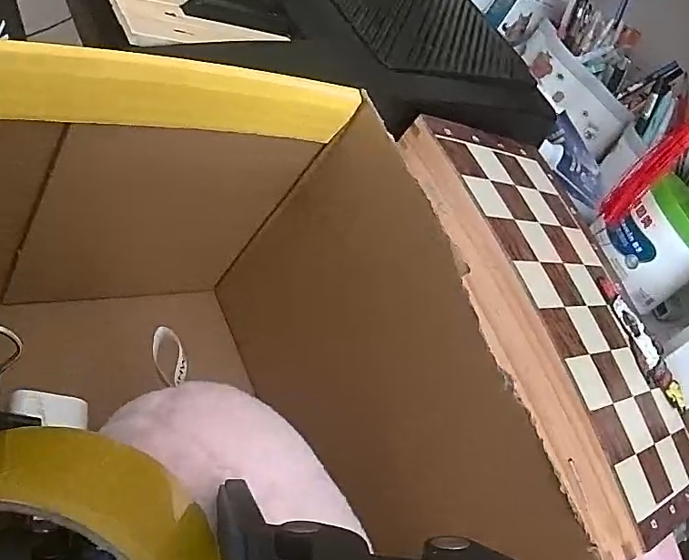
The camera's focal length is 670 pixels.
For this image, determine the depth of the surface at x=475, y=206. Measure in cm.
About 39.3 cm from the camera.

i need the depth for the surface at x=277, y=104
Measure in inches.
I'd estimate 8.1 in.

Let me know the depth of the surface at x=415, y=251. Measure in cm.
21.1 cm from the camera.

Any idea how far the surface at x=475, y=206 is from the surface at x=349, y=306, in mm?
Approximately 187 mm.

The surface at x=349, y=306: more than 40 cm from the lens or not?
no

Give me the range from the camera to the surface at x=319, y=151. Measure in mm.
That's 237 mm.

